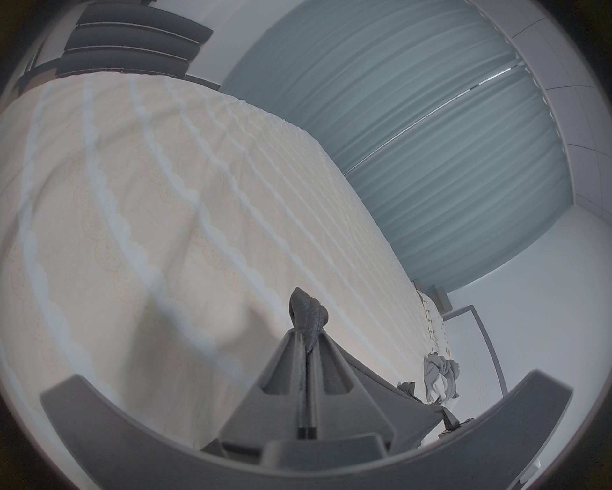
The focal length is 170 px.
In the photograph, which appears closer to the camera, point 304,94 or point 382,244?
point 382,244

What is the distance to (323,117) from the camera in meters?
1.182

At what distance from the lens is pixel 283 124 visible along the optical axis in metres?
0.592

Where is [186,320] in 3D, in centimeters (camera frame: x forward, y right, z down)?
(10.2, -9.0, 5.6)

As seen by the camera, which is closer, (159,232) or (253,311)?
(159,232)

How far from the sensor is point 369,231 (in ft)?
2.510

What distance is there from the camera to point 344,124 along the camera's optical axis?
1168 millimetres

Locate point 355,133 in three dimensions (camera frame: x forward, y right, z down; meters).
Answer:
(1.174, 0.410, -0.917)

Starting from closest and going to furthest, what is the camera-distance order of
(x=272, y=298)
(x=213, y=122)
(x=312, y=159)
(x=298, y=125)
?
1. (x=272, y=298)
2. (x=213, y=122)
3. (x=312, y=159)
4. (x=298, y=125)

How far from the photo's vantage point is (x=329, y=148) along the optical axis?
4.215 feet

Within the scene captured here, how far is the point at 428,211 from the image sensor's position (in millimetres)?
1259

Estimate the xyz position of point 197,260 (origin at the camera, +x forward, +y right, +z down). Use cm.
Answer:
(13.1, -9.6, 1.3)

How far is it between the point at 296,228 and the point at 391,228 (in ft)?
4.604

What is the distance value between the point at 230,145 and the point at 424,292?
6.654ft

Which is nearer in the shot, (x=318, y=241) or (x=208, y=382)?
(x=208, y=382)

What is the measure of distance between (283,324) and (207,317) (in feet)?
0.268

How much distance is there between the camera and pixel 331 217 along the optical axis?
448 mm

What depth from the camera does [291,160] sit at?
43.3cm

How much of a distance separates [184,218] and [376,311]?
0.426m

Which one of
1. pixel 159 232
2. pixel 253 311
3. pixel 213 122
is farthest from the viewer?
pixel 213 122

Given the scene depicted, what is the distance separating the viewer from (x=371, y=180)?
4.267 feet

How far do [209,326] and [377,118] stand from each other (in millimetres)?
1590

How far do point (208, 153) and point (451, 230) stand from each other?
1.856 m
